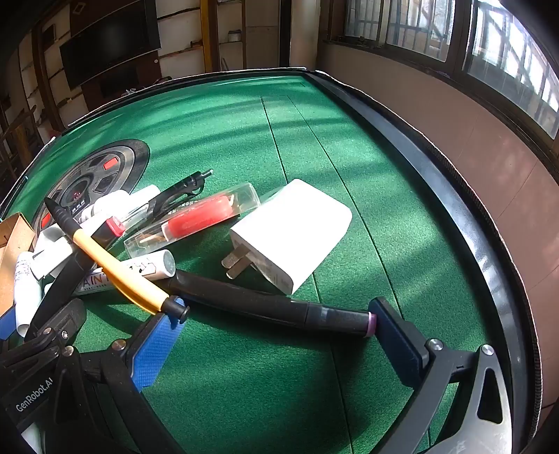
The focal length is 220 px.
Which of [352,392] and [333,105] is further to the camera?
[333,105]

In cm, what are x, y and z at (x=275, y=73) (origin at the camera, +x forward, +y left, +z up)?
(44.0, 0.5, 41.9)

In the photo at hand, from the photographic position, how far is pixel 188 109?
0.30 metres

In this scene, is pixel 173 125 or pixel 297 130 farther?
pixel 173 125

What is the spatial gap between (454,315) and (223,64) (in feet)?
7.83

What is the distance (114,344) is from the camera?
61mm

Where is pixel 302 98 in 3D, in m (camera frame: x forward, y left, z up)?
(0.320, -0.042, 0.240)

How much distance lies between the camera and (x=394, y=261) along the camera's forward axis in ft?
0.43

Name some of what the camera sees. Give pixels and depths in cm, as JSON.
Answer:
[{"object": "white paint marker", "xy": [140, 268], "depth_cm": 10.1}, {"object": "white charger", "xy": [293, 231], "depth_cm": 11.0}, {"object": "black pen", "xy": [181, 188], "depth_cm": 14.0}, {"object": "green felt table", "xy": [244, 384], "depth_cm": 8.9}]

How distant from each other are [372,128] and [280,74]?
0.36 m

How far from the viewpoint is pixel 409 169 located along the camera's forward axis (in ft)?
0.62

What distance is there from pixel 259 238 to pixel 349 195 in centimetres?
9.8

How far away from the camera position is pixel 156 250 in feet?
0.40

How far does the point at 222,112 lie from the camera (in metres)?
0.28

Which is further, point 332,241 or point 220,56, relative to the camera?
point 220,56

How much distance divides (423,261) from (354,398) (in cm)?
10.5

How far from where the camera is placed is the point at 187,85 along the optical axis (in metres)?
0.42

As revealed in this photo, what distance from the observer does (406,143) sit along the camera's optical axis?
0.729ft
